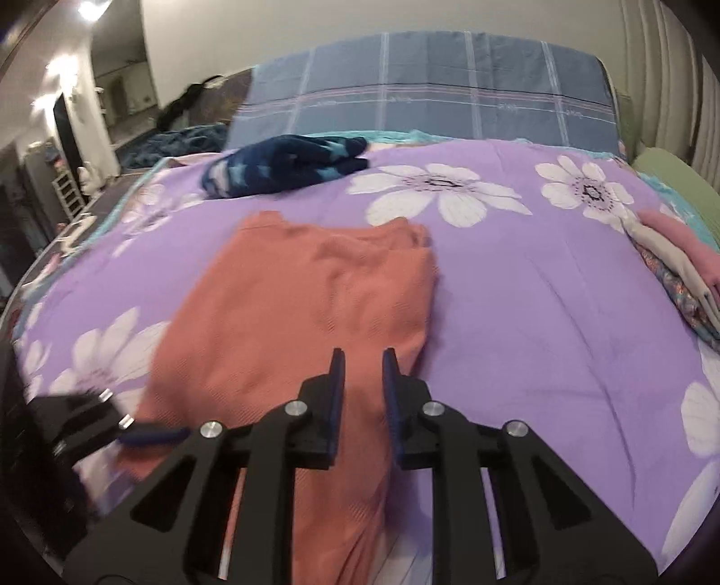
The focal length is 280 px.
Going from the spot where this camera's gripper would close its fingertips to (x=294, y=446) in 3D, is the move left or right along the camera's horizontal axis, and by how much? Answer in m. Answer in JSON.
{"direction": "left", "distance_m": 0.020}

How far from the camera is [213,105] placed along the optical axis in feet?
3.266

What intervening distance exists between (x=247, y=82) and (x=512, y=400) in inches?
55.17

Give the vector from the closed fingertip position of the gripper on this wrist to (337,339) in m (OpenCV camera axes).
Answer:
(-0.016, -0.003, 0.041)

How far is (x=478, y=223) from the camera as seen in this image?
0.244 metres

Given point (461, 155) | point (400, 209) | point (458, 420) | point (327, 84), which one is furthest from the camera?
point (327, 84)

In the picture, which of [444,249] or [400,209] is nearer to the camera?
[444,249]

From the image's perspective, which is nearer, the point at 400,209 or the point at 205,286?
the point at 205,286

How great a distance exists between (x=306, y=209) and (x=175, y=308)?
188 millimetres

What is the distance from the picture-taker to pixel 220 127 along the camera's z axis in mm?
984

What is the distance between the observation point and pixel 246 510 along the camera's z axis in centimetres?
4.1

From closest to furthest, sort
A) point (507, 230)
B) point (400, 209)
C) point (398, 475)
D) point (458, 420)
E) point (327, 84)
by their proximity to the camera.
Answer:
point (458, 420) → point (398, 475) → point (507, 230) → point (400, 209) → point (327, 84)

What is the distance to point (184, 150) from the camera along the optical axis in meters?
0.904

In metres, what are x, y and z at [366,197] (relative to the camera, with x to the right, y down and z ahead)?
(0.006, -0.103, 0.313)

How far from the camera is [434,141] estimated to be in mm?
713

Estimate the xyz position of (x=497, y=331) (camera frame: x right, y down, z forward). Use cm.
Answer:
(8.7, 2.9, 15.9)

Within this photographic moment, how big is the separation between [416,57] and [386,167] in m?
0.698

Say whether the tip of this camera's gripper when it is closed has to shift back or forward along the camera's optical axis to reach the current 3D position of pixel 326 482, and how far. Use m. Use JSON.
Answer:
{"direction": "back", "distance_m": 0.027}

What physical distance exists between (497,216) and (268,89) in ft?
3.536

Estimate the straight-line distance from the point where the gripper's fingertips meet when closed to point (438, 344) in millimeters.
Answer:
58

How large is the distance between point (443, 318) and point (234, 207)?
0.343 meters

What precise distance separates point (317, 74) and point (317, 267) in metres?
0.998

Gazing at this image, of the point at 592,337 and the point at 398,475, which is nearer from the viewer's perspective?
the point at 398,475

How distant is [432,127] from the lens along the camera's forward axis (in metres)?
0.744

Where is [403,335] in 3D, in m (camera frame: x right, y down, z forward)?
(0.025, 0.029, 0.162)

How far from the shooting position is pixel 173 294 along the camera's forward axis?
0.830 ft

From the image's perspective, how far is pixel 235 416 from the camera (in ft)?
0.446
